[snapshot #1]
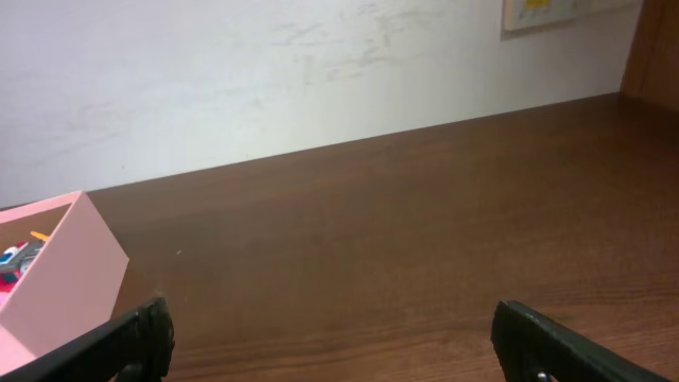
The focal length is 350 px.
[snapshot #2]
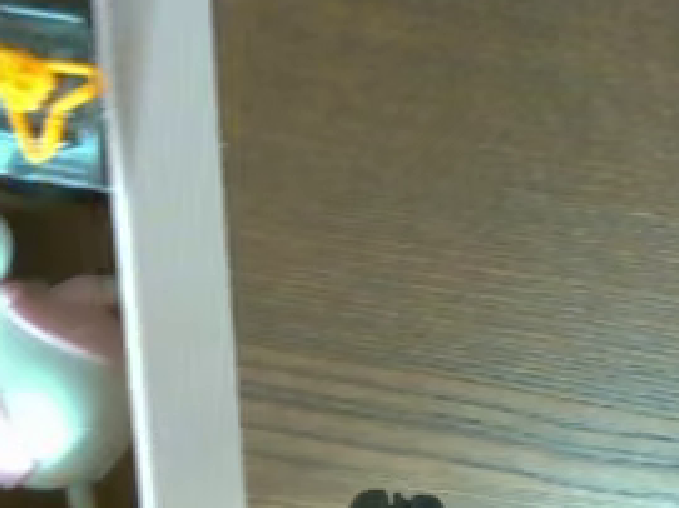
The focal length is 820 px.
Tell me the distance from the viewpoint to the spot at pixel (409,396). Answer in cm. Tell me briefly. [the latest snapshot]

About 26.8 cm.

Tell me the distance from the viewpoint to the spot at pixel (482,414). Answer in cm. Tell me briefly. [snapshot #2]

Roughly 26.7 cm.

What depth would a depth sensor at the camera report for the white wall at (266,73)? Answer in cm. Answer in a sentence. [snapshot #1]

It's 55.4 cm away.

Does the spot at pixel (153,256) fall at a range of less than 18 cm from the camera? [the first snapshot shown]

No.

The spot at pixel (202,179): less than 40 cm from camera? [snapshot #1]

No.

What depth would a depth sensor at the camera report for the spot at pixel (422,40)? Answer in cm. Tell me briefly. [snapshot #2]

Looks like 25.4 cm.

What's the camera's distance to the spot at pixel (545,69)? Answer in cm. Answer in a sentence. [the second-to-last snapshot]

It's 58.8 cm away.

